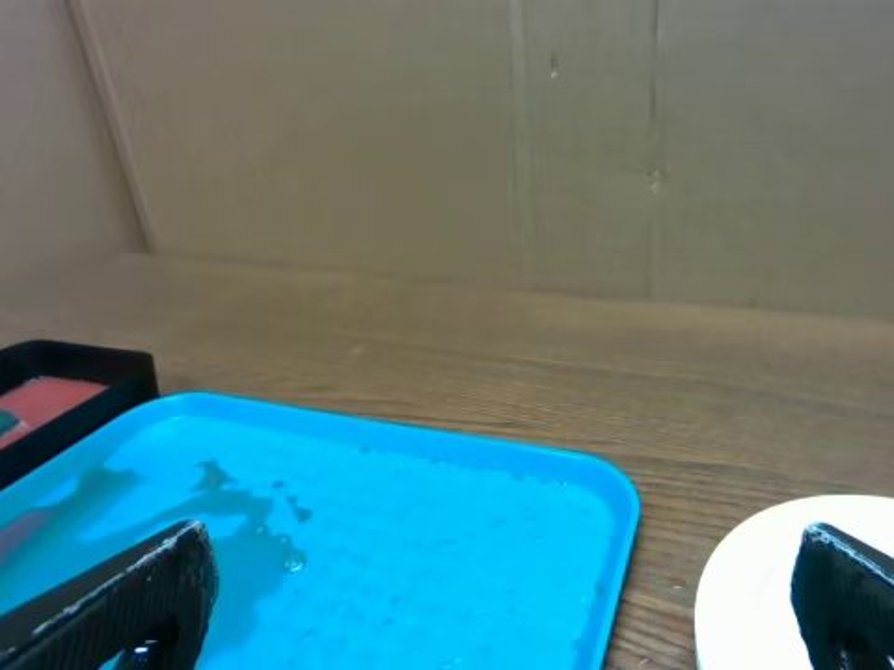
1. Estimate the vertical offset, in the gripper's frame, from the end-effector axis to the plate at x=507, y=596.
Down 17.9 centimetres.
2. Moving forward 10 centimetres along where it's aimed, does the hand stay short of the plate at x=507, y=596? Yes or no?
Yes.
